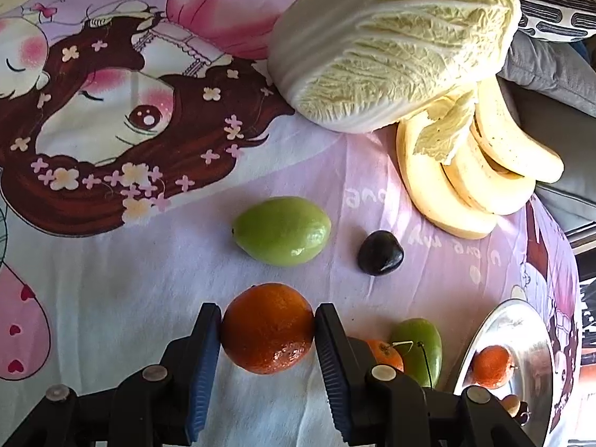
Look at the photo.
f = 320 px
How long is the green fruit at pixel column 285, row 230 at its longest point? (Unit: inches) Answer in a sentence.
I'd say 2.1 inches.
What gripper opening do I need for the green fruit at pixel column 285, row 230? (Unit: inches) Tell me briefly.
About 1.5 inches.
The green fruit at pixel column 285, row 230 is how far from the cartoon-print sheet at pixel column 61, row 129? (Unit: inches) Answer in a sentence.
That's roughly 5.9 inches.
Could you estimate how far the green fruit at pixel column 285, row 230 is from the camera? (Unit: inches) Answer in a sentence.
I'd estimate 6.6 inches.
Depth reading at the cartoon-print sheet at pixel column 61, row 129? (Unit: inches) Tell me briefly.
Somewhere near 6.5 inches.
